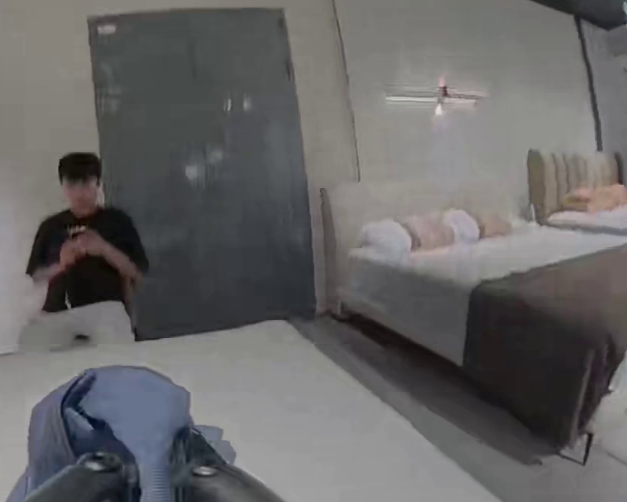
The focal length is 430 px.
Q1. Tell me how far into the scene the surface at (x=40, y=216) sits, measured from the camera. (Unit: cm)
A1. 240.8

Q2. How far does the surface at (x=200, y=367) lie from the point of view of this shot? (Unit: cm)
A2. 108.2

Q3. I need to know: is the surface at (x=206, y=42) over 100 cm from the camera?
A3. Yes

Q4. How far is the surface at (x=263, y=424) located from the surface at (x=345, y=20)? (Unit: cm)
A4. 322.1

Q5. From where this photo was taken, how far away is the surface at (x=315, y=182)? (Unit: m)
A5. 3.196

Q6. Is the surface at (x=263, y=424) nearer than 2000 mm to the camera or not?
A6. Yes

